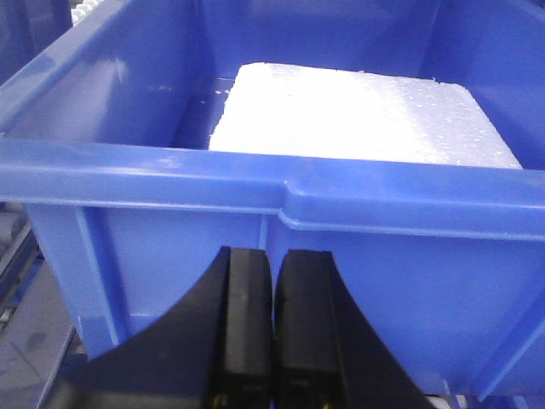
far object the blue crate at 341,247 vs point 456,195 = blue crate at 341,247
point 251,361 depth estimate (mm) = 77
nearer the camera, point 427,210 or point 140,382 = point 140,382
